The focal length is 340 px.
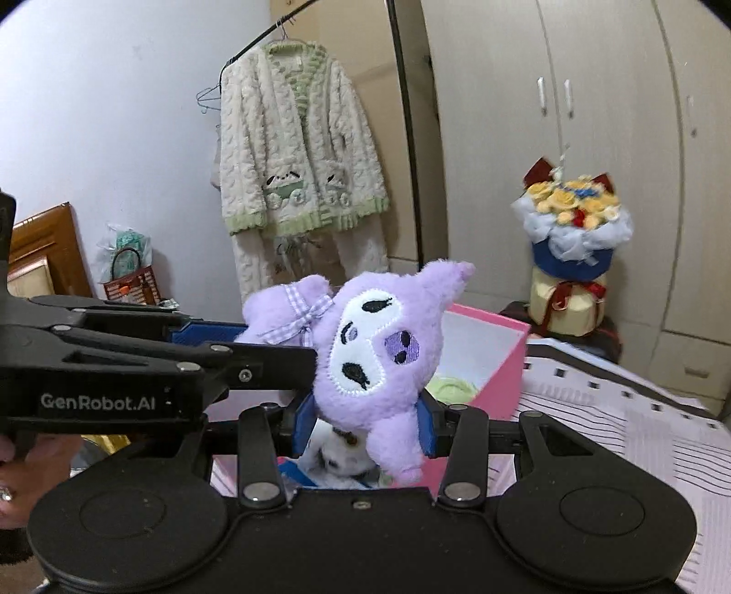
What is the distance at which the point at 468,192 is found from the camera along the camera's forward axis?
91.4cm

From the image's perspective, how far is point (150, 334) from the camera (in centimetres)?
14.6

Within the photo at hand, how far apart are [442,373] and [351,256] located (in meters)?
0.922

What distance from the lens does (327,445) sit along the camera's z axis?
0.264 metres

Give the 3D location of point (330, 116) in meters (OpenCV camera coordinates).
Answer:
(-0.101, -0.659, 0.978)

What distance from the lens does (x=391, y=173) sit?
1.157 m

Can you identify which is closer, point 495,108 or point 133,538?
point 133,538

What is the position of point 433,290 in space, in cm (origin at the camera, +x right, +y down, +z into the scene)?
(3.3, -1.2, 15.2)

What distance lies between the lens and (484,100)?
75.4 centimetres

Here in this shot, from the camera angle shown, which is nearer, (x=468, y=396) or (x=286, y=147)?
(x=468, y=396)

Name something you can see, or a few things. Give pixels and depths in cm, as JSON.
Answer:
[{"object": "purple plush", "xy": [375, 347], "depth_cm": 14.1}]

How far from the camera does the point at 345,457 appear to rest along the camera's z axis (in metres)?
0.258

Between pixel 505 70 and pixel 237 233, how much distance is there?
891 mm

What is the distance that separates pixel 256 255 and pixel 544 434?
1031 mm

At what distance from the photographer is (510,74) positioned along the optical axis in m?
0.671

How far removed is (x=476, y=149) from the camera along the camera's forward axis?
32.97 inches

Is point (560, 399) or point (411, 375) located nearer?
point (411, 375)

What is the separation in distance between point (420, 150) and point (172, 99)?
3.514 feet
